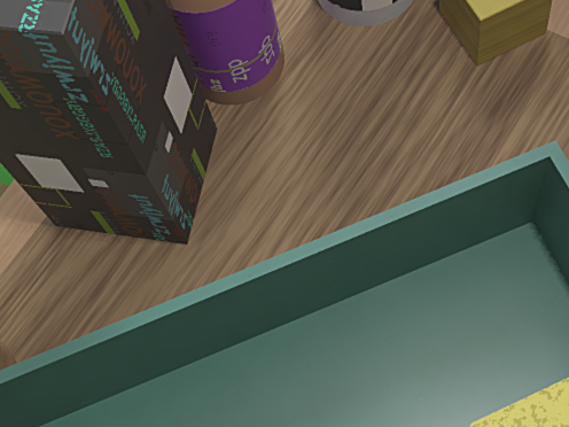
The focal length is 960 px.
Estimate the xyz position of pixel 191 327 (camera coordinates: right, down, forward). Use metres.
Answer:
(-0.044, 0.054, 0.455)

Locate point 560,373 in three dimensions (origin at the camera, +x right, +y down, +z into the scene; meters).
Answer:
(0.134, 0.077, 0.468)

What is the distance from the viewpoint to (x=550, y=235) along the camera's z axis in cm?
48.7

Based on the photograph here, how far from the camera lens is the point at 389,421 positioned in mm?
470

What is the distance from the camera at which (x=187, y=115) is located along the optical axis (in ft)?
1.64

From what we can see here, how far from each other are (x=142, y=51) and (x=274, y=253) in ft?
0.47

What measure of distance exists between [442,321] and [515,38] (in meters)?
0.17

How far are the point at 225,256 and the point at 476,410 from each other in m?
0.15

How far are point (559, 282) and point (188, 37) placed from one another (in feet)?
0.75

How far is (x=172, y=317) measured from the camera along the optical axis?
43.6cm

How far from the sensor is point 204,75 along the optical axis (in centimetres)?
53.6

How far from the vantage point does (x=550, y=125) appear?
1.731 ft

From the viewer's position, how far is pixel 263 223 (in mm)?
527

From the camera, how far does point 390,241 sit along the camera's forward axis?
0.46 meters

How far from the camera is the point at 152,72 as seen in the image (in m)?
0.44

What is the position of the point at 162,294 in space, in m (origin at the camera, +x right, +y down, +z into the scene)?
(-0.066, 0.044, 0.518)
